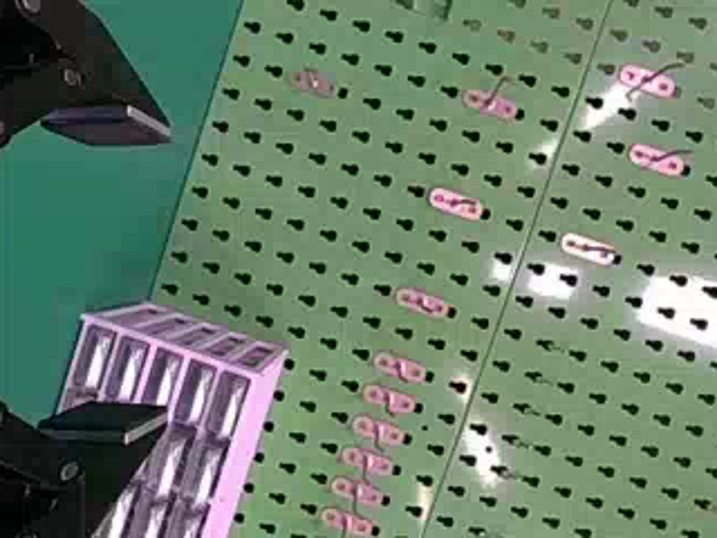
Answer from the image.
**Tell me the distance between the spot at pixel <328, 357> and the spot at pixel <496, 25>. (in inches) Answer in a sentence.**
Measured point to point, the spot at pixel <328, 357> and the spot at pixel <496, 25> are 21.0 inches apart.

**distance from camera to the spot at pixel <496, 39> in inches? Answer in a sentence.**
The distance between the lens and the spot at pixel <496, 39> is 26.6 inches.

**Find the distance between the spot at pixel <496, 25> and the camera. (in inches) Answer in a sentence.**
Looking through the camera, the spot at pixel <496, 25> is about 26.6 inches away.

**Checking: how far is the spot at pixel <355, 66> from my camera right now in inches? Answer in a sentence.**
Relative to the camera, the spot at pixel <355, 66> sits at a depth of 27.2 inches.

**Please tell me the depth of the spot at pixel <668, 366> as seen from the camera. (in inches) Answer in a sentence.**
The spot at pixel <668, 366> appears at a camera distance of 26.7 inches.

**I need to know: is the spot at pixel <390, 341> over 20 inches from the camera? (Y/N)**
Y.

